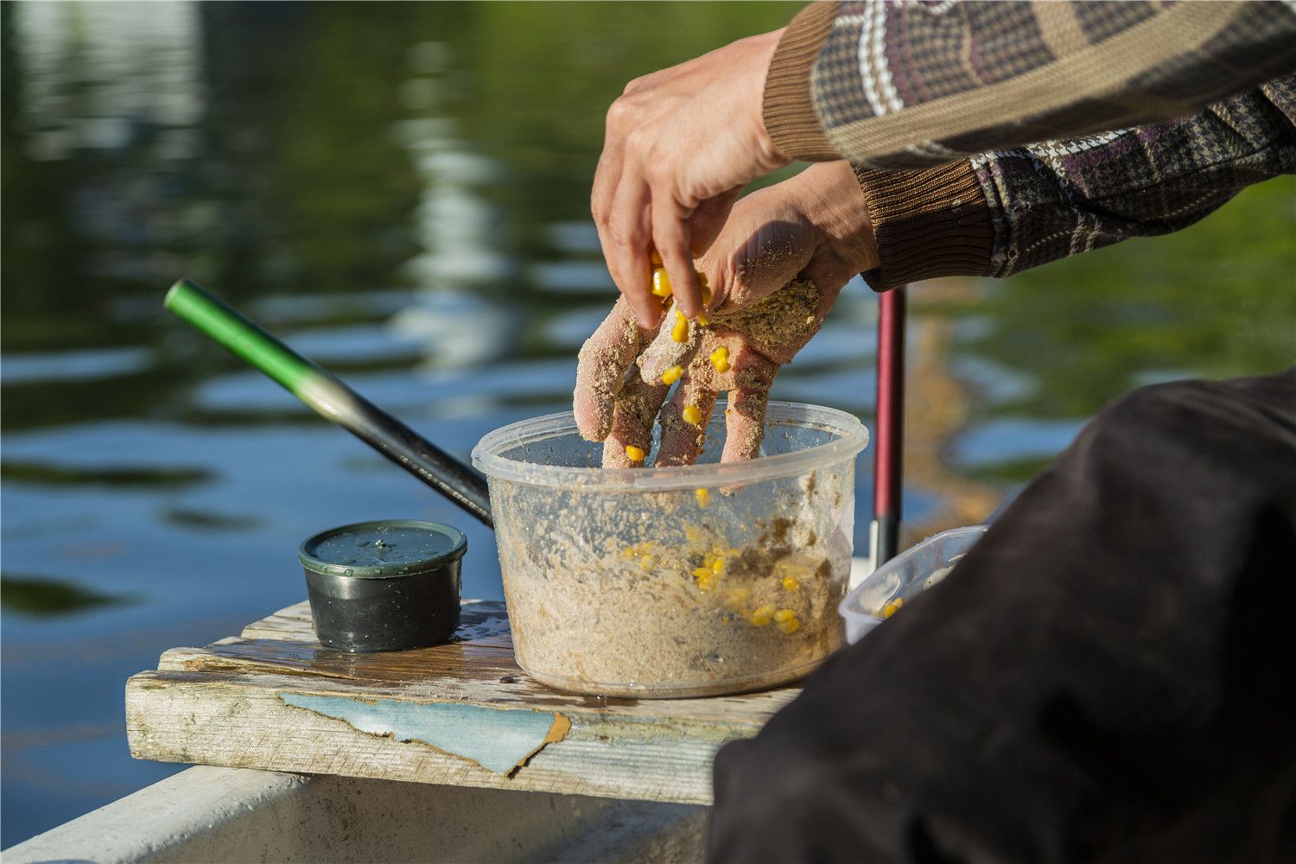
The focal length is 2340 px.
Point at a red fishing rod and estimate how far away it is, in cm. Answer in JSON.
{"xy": [888, 427], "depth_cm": 141.4}
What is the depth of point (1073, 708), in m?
0.783
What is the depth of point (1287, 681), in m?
0.801
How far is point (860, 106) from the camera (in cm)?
88.8
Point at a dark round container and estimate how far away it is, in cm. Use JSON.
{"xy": [384, 583], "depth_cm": 115.1}
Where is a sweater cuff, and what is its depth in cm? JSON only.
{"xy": [927, 225], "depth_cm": 112.1}
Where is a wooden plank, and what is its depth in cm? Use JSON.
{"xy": [417, 680], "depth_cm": 111.3}
